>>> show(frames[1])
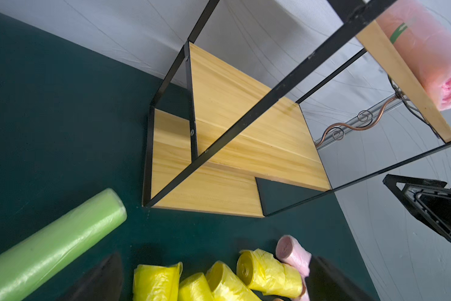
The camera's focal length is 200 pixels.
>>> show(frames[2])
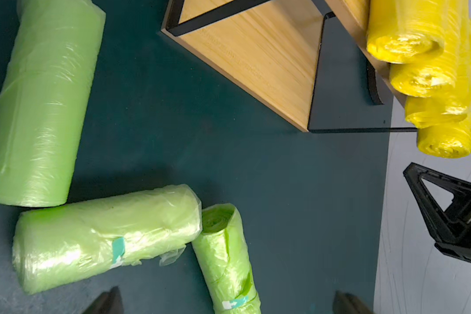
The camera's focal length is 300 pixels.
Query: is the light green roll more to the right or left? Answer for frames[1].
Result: left
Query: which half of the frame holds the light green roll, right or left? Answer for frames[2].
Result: left
